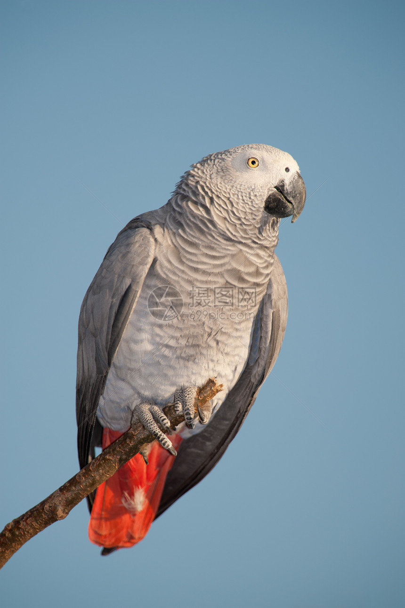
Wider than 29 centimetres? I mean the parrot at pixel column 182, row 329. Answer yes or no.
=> no
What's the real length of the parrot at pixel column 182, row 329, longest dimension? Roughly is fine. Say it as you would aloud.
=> thirty-two centimetres
